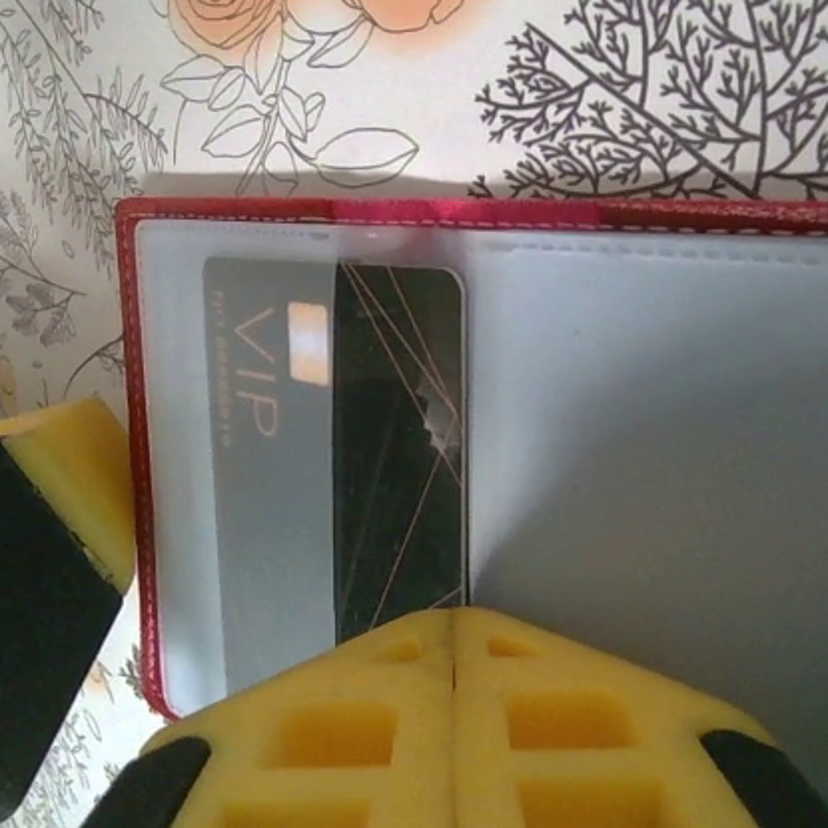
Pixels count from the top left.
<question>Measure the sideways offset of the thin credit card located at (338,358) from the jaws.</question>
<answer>Left: 0.016 metres.</answer>
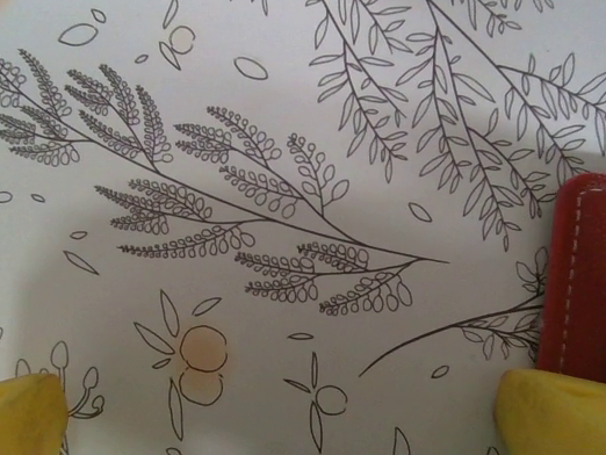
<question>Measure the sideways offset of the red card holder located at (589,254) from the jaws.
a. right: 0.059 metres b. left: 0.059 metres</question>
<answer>a</answer>
